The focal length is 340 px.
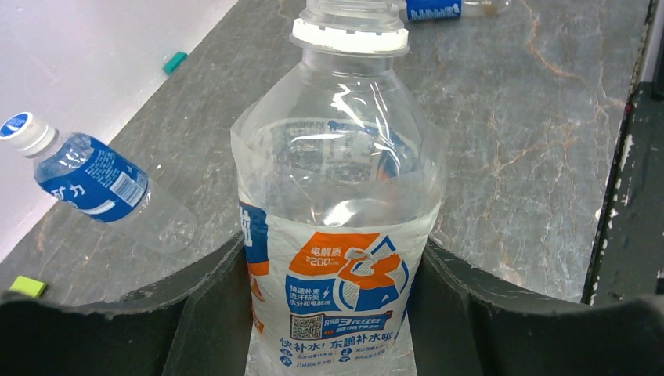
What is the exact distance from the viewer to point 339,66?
8.4 centimetres

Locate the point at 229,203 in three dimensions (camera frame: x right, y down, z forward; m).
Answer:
(-0.141, 0.018, 0.441)

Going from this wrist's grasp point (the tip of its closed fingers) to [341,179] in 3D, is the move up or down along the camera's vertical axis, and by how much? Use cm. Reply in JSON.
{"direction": "up", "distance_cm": 2.1}

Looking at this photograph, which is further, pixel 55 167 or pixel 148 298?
pixel 55 167

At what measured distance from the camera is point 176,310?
0.211ft

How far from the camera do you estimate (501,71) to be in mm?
429

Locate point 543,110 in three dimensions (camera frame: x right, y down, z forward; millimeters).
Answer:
(236, -91, 385)

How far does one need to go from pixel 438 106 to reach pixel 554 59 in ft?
0.51

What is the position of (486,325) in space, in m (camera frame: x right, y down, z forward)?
(0.029, 0.026, 0.065)

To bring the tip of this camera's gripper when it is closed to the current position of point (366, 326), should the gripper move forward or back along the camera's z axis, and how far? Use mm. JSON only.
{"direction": "back", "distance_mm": 38}

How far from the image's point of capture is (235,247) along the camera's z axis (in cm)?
11.1

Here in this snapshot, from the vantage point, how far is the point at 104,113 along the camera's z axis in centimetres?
59.6

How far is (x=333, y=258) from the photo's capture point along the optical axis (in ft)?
0.30

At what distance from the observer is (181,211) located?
0.42 metres

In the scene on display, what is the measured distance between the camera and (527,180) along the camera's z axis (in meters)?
0.35

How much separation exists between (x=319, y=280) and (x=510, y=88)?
1.352 ft

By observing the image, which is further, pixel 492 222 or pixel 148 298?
pixel 492 222

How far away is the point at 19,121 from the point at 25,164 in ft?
1.13

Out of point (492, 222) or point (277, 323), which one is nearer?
point (277, 323)

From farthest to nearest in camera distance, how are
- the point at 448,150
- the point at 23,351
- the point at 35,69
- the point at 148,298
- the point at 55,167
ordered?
the point at 35,69, the point at 448,150, the point at 55,167, the point at 148,298, the point at 23,351

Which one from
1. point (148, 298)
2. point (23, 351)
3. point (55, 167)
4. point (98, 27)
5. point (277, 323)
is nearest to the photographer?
point (23, 351)

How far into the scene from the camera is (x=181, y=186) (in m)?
0.48

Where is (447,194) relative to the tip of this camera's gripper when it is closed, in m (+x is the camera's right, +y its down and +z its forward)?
(0.121, -0.013, 0.215)

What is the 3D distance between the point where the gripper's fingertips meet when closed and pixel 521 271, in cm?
23.8

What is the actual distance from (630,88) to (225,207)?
494 millimetres

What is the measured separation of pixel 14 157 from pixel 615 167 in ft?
2.59

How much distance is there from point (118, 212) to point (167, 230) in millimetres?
70
